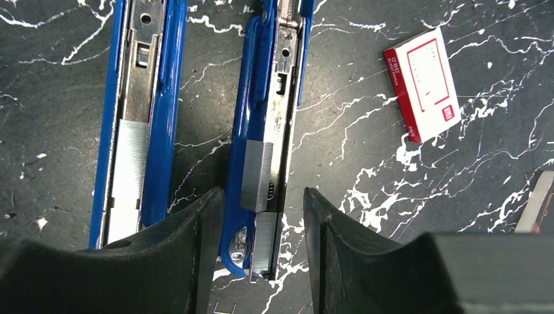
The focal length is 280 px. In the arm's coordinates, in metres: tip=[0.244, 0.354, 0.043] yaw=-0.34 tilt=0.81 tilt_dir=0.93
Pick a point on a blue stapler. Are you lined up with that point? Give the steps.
Blue stapler: at (277, 31)
Going straight down, the gripper lands at: (262, 193)
Error right in the picture ≈ 0.006 m
Error up in the picture ≈ 0.081 m
Picture right, in the arm's axes = (cos(yaw), sin(yaw)) = (cos(-0.34), sin(-0.34)) = (0.943, -0.333)
Picture up, in the arm's axes = (-sin(yaw), cos(yaw)) = (0.333, 0.943)
Move = error right * picture right + error up * picture up = 0.006 * (0.943, -0.333) + 0.081 * (0.333, 0.943) = (0.033, 0.074) m
Goal = tip + move = (0.244, 0.354) + (0.033, 0.074) = (0.277, 0.428) m
Distance to move = sqrt(0.033^2 + 0.074^2) = 0.081 m
Lined up (within 0.02 m)? 0.081 >= 0.02, so no
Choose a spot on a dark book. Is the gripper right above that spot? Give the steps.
Dark book: at (536, 222)
Going straight down, the gripper lands at: (262, 193)
Error right in the picture ≈ 0.259 m
Error up in the picture ≈ -0.051 m
Picture right, in the arm's axes = (cos(yaw), sin(yaw)) = (cos(-0.34), sin(-0.34)) = (0.943, -0.333)
Picture up, in the arm's axes = (-sin(yaw), cos(yaw)) = (0.333, 0.943)
Move = error right * picture right + error up * picture up = 0.259 * (0.943, -0.333) + (-0.051) * (0.333, 0.943) = (0.227, -0.134) m
Goal = tip + move = (0.244, 0.354) + (0.227, -0.134) = (0.471, 0.220) m
Distance to move = sqrt(0.227^2 + (-0.134)^2) = 0.264 m
Lined up (within 0.02 m)? 0.264 >= 0.02, so no
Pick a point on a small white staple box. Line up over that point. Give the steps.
Small white staple box: at (416, 58)
Going straight down, the gripper lands at: (262, 193)
Error right in the picture ≈ 0.108 m
Error up in the picture ≈ 0.079 m
Picture right, in the arm's axes = (cos(yaw), sin(yaw)) = (cos(-0.34), sin(-0.34)) = (0.943, -0.333)
Picture up, in the arm's axes = (-sin(yaw), cos(yaw)) = (0.333, 0.943)
Move = error right * picture right + error up * picture up = 0.108 * (0.943, -0.333) + 0.079 * (0.333, 0.943) = (0.128, 0.039) m
Goal = tip + move = (0.244, 0.354) + (0.128, 0.039) = (0.372, 0.393) m
Distance to move = sqrt(0.128^2 + 0.039^2) = 0.134 m
Lined up before the move (within 0.02 m)? 0.134 >= 0.02, so no
